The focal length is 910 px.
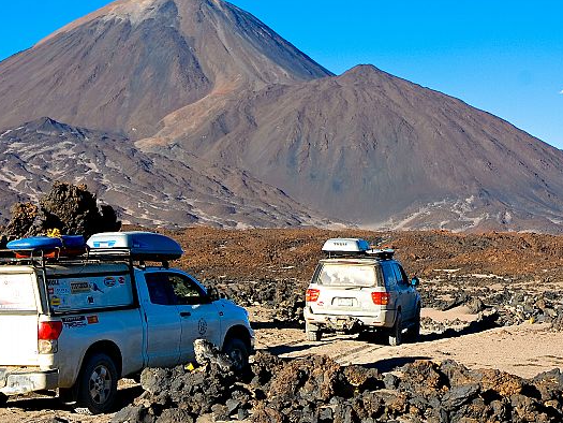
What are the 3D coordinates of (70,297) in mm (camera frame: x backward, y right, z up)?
(-10314, -2406, -984)

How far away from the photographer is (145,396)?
1006cm

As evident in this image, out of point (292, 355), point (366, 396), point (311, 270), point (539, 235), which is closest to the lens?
point (366, 396)

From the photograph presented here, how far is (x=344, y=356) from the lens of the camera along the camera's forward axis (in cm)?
1583

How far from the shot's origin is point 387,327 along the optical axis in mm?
16996

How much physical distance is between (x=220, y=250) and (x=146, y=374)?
148 feet

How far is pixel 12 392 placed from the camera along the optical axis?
995 centimetres

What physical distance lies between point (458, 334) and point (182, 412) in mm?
11899

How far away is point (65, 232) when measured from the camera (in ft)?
85.5

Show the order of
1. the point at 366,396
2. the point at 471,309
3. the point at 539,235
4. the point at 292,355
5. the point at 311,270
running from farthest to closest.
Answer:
the point at 539,235, the point at 311,270, the point at 471,309, the point at 292,355, the point at 366,396

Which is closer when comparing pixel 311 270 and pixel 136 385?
pixel 136 385

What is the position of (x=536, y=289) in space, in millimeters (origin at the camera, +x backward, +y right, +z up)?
(-33262, 9257, -2821)

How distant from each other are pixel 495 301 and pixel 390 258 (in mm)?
10590

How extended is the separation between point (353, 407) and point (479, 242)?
179 ft

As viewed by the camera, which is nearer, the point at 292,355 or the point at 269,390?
the point at 269,390

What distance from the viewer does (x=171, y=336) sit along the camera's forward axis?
11.7m

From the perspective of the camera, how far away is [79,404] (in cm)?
1029

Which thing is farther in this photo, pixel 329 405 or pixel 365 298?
pixel 365 298

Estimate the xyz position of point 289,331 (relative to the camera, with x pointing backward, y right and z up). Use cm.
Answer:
(-2002, 16, -263)

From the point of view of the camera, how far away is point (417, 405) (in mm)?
9667

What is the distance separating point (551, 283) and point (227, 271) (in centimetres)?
1482

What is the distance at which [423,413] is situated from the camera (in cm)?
955

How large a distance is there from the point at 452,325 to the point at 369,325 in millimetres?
6280
